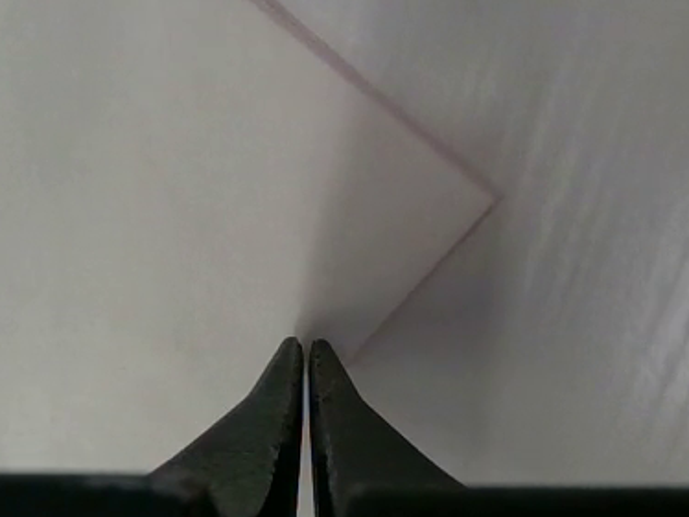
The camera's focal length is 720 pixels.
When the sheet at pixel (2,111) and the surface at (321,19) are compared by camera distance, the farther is the sheet at pixel (2,111).
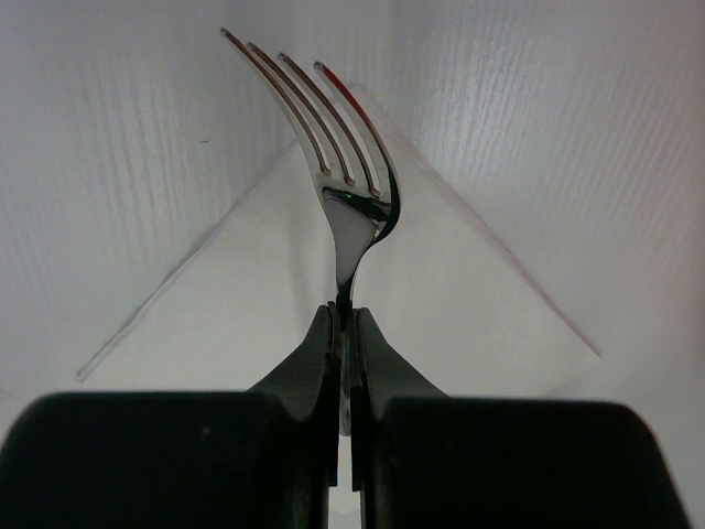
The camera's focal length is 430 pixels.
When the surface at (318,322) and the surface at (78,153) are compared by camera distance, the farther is the surface at (78,153).
